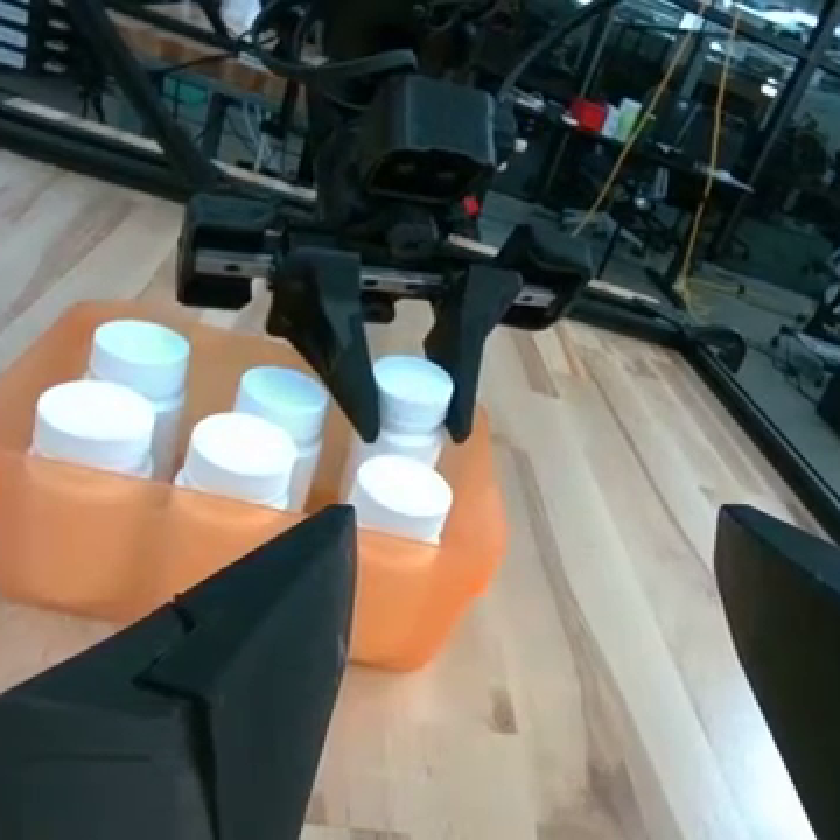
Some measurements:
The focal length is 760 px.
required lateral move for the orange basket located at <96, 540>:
Left
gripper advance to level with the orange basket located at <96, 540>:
11.8 cm
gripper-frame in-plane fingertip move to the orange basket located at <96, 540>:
13.4 cm to the left / 6.7 cm down
